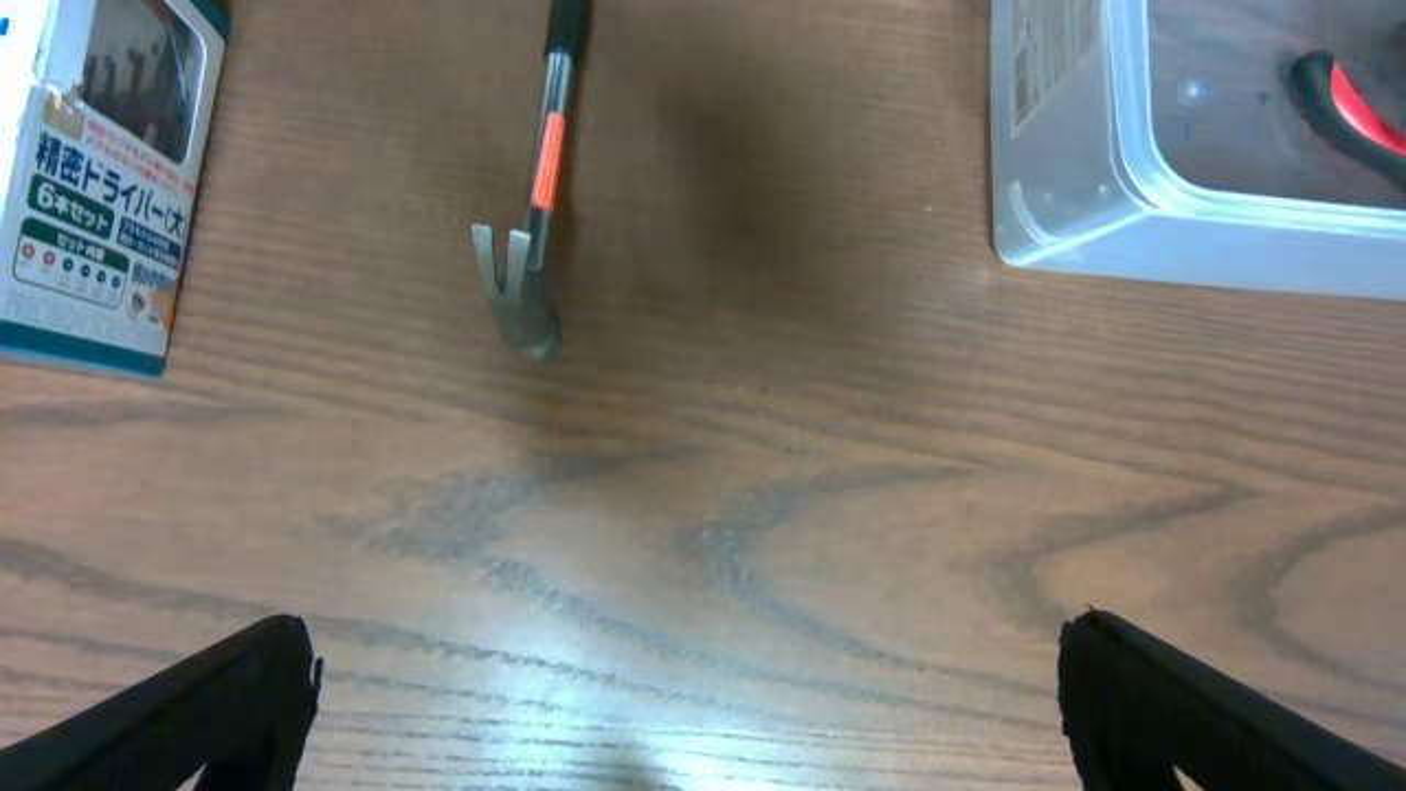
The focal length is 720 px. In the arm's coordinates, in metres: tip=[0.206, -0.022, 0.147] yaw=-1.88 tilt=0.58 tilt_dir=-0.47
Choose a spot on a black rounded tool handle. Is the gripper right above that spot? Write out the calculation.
Black rounded tool handle: pixel (563, 36)
Where the gripper would land: (658, 546)
Offset right in the picture ≈ -0.037 m
Offset up in the picture ≈ 0.179 m
Picture right, in the arm's axes = (cos(yaw), sin(yaw)) = (cos(-1.88), sin(-1.88)) = (-0.304, -0.953)
Picture up, in the arm's axes = (-sin(yaw), cos(yaw)) = (0.953, -0.304)
Move = offset right × picture right + offset up × picture up = -0.037 × (-0.304, -0.953) + 0.179 × (0.953, -0.304) = (0.182, -0.019) m
New position = tip + move = (0.206, -0.022) + (0.182, -0.019) = (0.388, -0.041) m
Distance to move = √(0.182² + (-0.019)²) = 0.183 m
Lined up (within 0.02 m)? 0.183 ≥ 0.02, so no
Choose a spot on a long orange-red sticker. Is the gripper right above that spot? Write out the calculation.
Long orange-red sticker: pixel (550, 165)
Where the gripper would land: (658, 546)
Offset right in the picture ≈ -0.039 m
Offset up in the picture ≈ 0.126 m
Picture right, in the arm's axes = (cos(yaw), sin(yaw)) = (cos(-1.88), sin(-1.88)) = (-0.304, -0.953)
Picture up, in the arm's axes = (-sin(yaw), cos(yaw)) = (0.953, -0.304)
Move = offset right × picture right + offset up × picture up = -0.039 × (-0.304, -0.953) + 0.126 × (0.953, -0.304) = (0.132, -0.001) m
New position = tip + move = (0.206, -0.022) + (0.132, -0.001) = (0.338, -0.023) m
Distance to move = √(0.132² + (-0.001)²) = 0.132 m
Lined up (within 0.02 m)? 0.132 ≥ 0.02, so no
